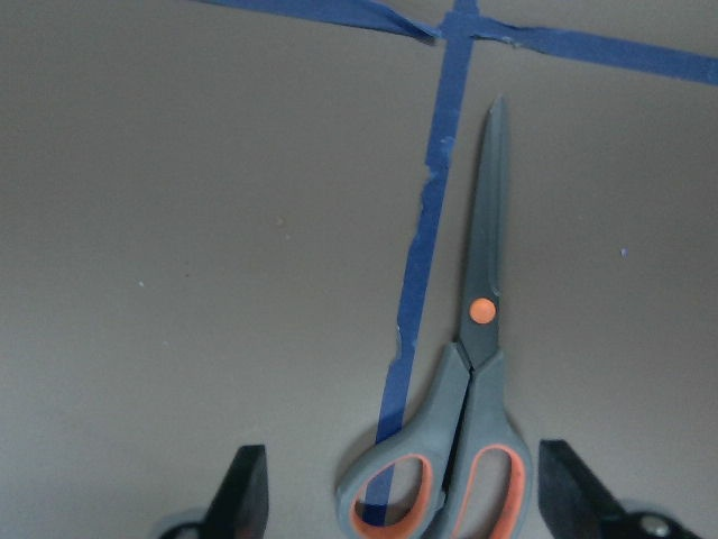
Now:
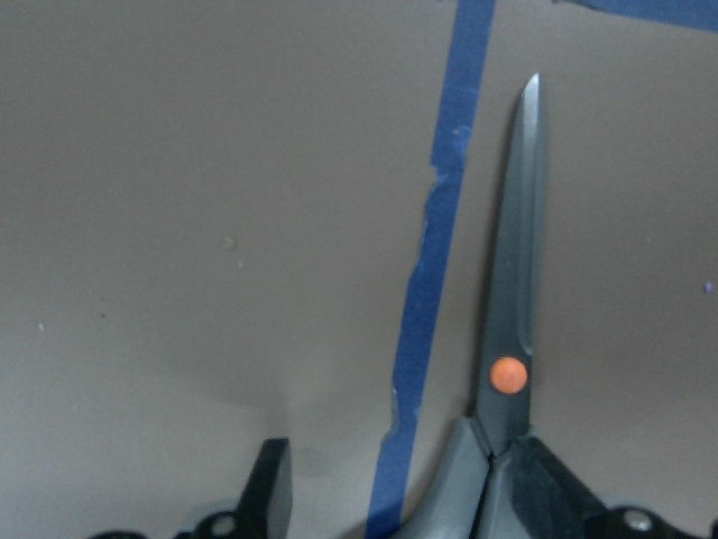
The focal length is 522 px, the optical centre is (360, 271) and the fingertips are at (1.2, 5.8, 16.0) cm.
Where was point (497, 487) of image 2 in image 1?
[476, 391]
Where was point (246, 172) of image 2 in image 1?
[292, 171]
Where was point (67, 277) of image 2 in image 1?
[161, 248]
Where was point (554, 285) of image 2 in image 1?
[515, 248]
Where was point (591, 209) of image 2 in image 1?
[541, 195]
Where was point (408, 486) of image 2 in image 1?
[409, 396]
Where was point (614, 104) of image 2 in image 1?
[556, 121]
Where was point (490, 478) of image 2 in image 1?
[471, 385]
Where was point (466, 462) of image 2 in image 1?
[452, 375]
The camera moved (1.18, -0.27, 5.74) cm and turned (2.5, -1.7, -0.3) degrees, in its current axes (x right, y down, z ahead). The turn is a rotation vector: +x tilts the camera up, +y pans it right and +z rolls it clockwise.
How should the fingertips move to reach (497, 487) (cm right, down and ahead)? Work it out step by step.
Same point in image 1: (476, 391)
Lens distortion: small
Corrected for the turn = (476, 391) rotated by (-2.5, 1.7, 0.3) degrees = (493, 417)
Disparity in y = 417 − 487 = -70 px
Pixels from centre = 417 − 271 = 146 px
Depth = (focal length × move down − pixels from centre × move ahead) ÷ disparity = (522 × (-0.27) − 146 × 5.74) ÷ (-70) = (-140.94 − 838.04) ÷ (-70) = -978.98 ÷ (-70) = 14.0 cm
Right of the camera = (x − centre x) × depth ÷ focal length = (497 − 360) × 14.0 ÷ 522 = 3.7 cm
Down from the camera = (y − centre y) × depth ÷ focal length = (487 − 271) × 14.0 ÷ 522 = 5.8 cm
From the fingertips = (right, down, depth) − fingertips = (3.7, 5.8, 14.0) − (1.2, 5.8, 16.0) = (2.5, 0.0, -2.0) cm
Would the fingertips close on that exact spot? maybe
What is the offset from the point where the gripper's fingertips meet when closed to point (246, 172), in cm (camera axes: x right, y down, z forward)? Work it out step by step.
Same point in image 1: (292, 171)
Lens distortion: small
Corrected for the turn = (292, 171) rotated by (-2.5, 1.7, 0.3) degrees = (309, 194)
Disparity in x = 309 − 246 = 63 px
Pixels from centre = 309 − 360 = -51 px
Depth = (focal length × move right − pixels from centre × move ahead) ÷ disparity = (522 × 1.18 − (-51) × 5.74) ÷ 63 = (615.96 − (-292.74)) ÷ 63 = 908.7 ÷ 63 = 14.4 cm
Right of the camera = (x − centre x) × depth ÷ focal length = (246 − 360) × 14.4 ÷ 522 = -3.1 cm
Down from the camera = (y − centre y) × depth ÷ focal length = (172 − 271) × 14.4 ÷ 522 = -2.7 cm
From the fingertips = (right, down, depth) − fingertips = (-3.1, -2.7, 14.4) − (1.2, 5.8, 16.0) = (-4.3, -8.5, -1.6) cm
Would the fingertips close on that exact spot? no
